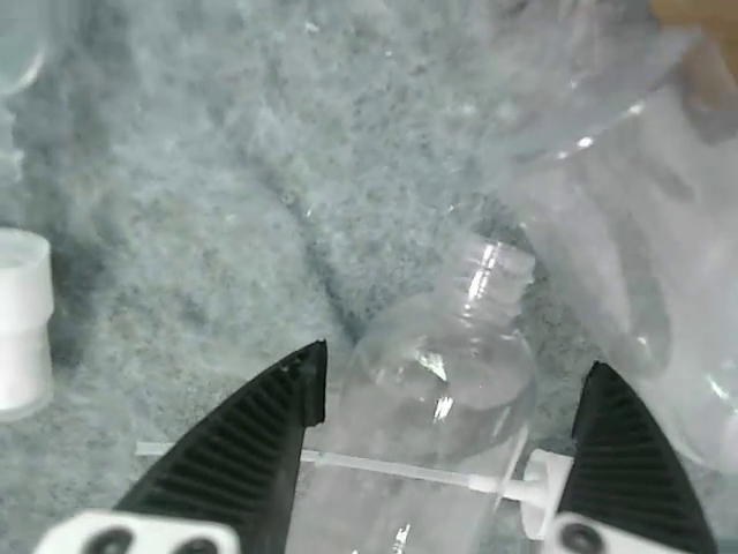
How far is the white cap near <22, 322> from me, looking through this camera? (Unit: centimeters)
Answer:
12.5 cm
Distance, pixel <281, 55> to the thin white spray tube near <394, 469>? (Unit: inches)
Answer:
4.5 in
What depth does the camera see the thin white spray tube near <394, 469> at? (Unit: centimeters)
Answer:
15.1 cm
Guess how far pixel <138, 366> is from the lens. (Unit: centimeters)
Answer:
14.0 cm
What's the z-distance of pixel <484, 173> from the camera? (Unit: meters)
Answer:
0.128 m
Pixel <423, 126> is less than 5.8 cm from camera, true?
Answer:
No
